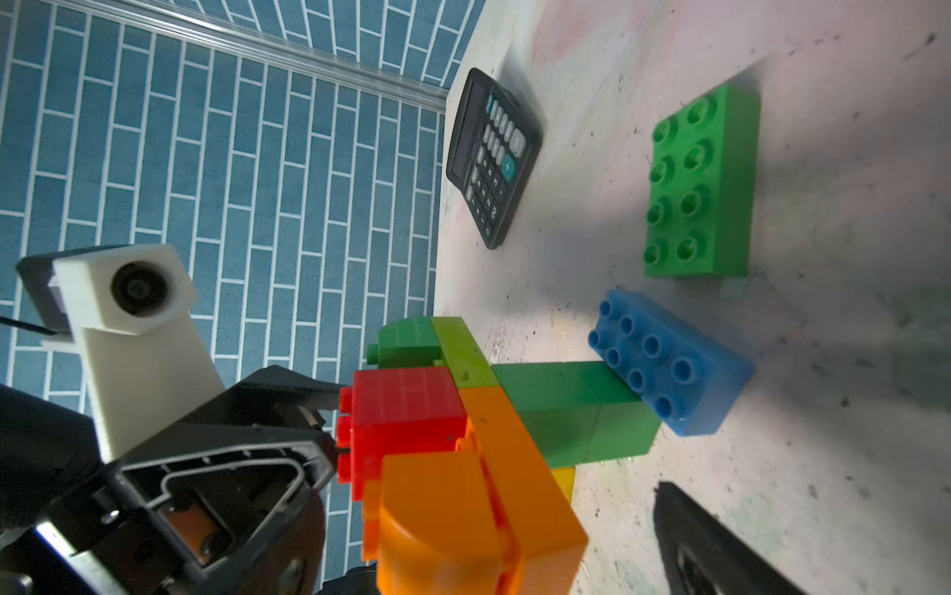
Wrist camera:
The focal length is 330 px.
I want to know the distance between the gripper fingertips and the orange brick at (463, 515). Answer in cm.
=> 1.3 cm
